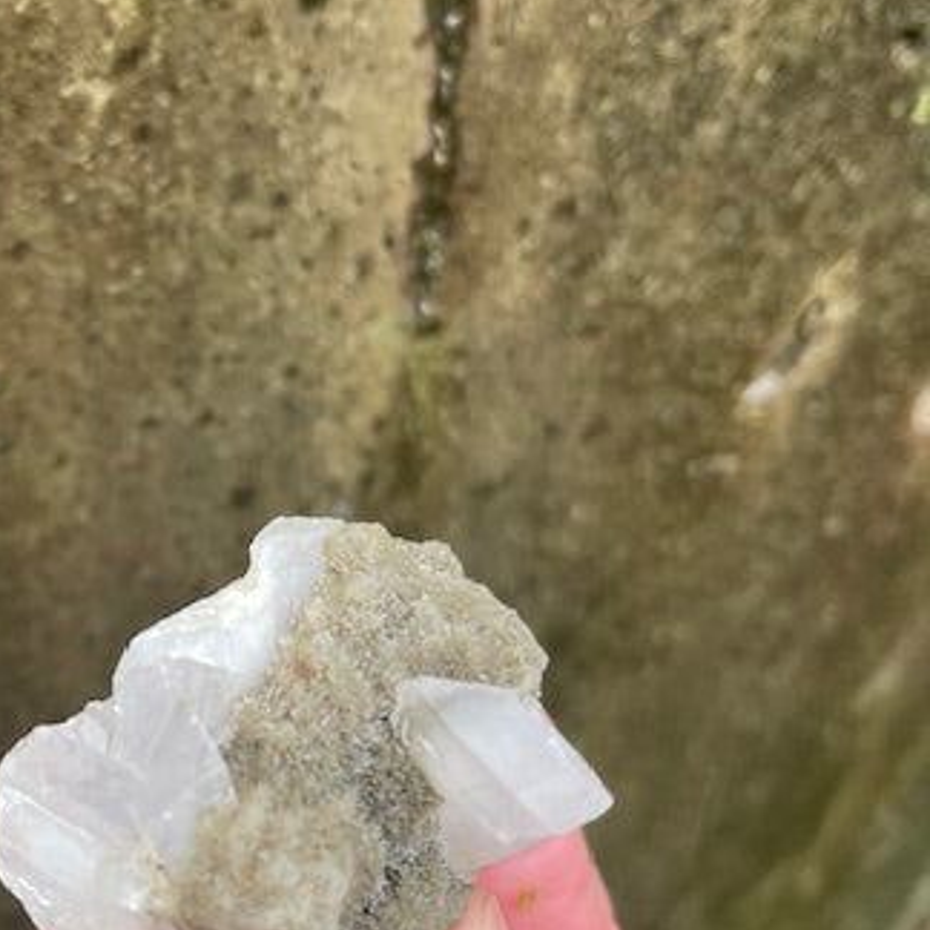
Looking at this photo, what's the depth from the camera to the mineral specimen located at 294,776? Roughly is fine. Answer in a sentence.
The mineral specimen located at 294,776 has a depth from the camera of 0.21 meters.
